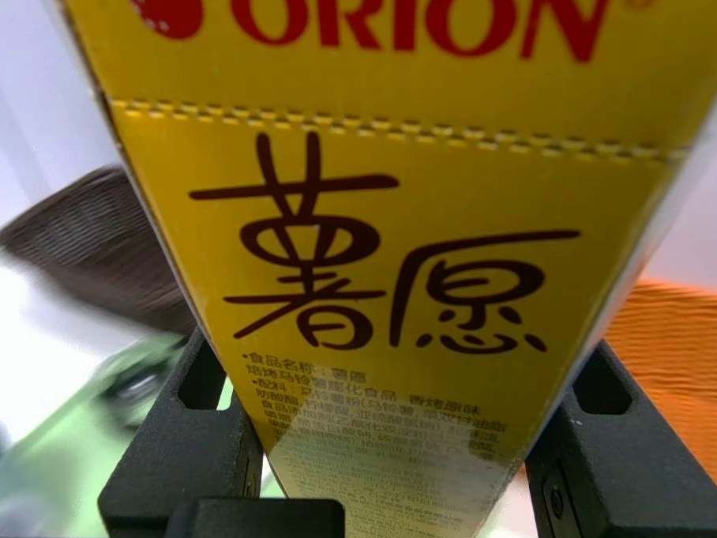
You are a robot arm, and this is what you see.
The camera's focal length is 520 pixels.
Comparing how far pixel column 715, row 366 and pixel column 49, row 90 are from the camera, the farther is pixel column 49, row 90.
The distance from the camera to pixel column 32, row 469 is 418 millimeters.
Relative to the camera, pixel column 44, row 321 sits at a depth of 601 millimeters.
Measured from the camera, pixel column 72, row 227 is 665 millimeters away.
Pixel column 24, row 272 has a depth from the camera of 700 millimeters.
